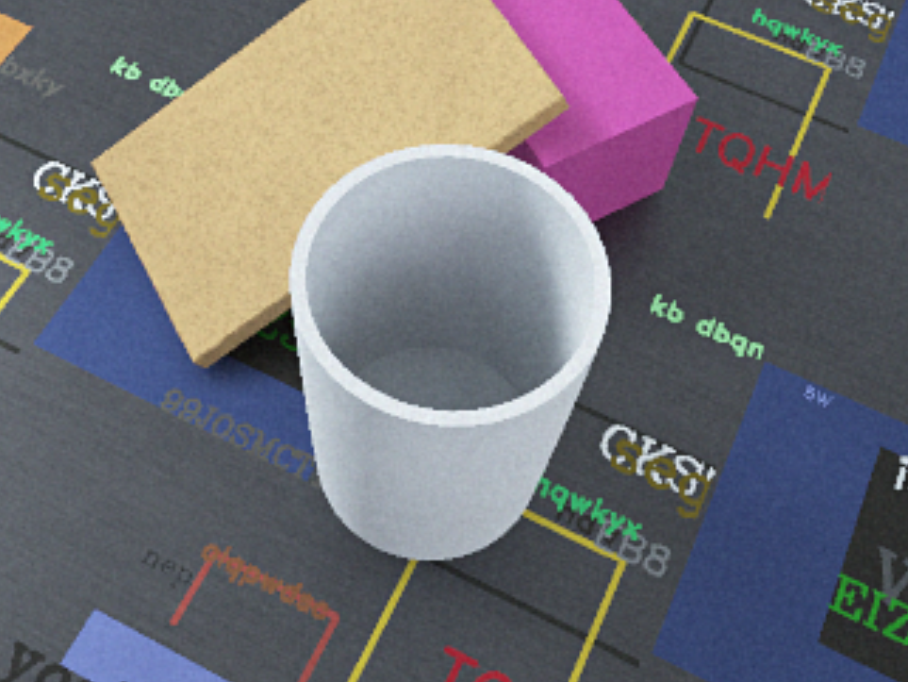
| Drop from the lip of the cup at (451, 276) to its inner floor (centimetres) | 7.8 |
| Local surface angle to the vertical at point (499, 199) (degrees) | 1 |
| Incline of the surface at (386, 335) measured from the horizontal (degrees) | 88 |
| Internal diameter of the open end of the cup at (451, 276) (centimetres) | 5.1 |
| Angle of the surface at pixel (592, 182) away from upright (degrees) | 0 |
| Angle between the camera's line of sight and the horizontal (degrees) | 64 |
